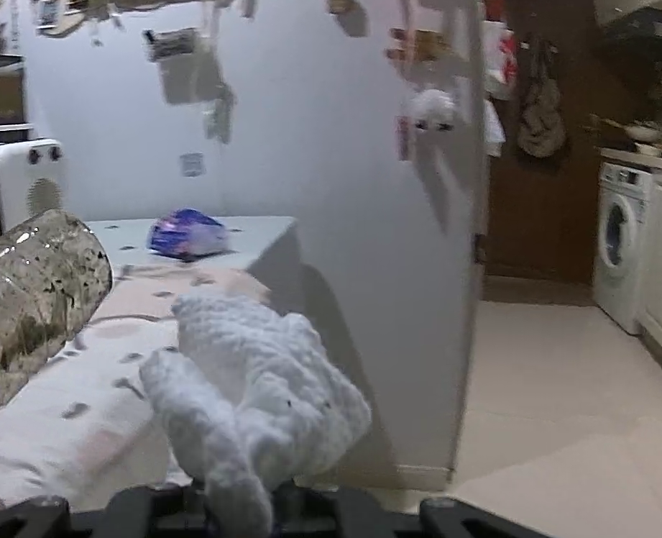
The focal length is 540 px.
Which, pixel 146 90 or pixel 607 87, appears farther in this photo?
pixel 607 87

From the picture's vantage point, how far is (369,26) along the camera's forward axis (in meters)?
1.15

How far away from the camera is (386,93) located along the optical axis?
3.877 ft

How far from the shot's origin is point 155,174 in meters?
1.30

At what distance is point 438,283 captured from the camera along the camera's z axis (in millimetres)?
1284

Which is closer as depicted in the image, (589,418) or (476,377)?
(589,418)

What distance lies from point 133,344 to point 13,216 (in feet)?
2.41

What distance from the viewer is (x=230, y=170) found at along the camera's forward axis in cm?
127.8

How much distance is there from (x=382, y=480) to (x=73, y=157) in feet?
4.10

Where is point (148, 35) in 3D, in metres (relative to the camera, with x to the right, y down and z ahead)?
(-0.413, -0.573, 1.147)

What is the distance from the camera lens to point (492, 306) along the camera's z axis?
2.96m

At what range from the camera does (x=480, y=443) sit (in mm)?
1650

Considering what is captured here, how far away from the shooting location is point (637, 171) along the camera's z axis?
7.871 ft

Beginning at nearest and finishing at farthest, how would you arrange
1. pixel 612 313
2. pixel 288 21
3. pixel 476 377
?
pixel 288 21, pixel 476 377, pixel 612 313

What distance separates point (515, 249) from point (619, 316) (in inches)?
34.31

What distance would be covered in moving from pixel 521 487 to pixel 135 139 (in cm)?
144.3

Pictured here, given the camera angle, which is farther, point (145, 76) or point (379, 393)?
point (379, 393)

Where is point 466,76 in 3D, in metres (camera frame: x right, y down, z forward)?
(0.317, -0.440, 1.145)

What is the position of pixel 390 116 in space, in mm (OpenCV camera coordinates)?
(143, -349, 1196)

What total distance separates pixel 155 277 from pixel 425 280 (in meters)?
0.72

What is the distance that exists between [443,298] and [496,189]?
2.16 meters

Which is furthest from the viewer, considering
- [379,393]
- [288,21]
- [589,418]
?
[589,418]

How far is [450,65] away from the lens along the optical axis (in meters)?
1.14
